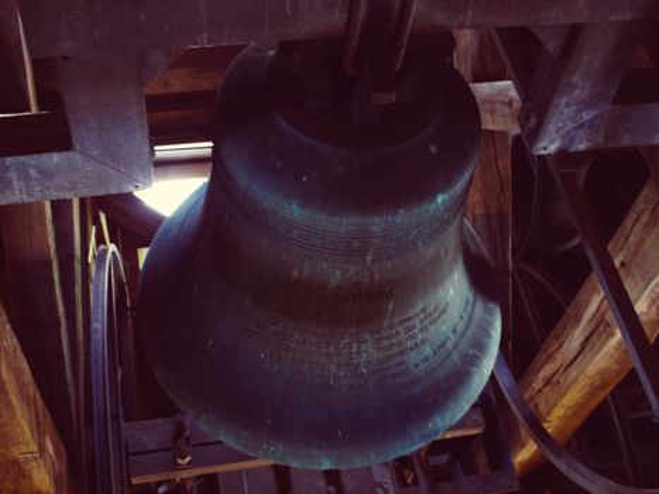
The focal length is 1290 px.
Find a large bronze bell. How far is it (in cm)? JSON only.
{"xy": [325, 267], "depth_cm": 349.9}
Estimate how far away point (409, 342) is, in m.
3.720
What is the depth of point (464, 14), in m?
3.292
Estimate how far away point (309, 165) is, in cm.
330.8
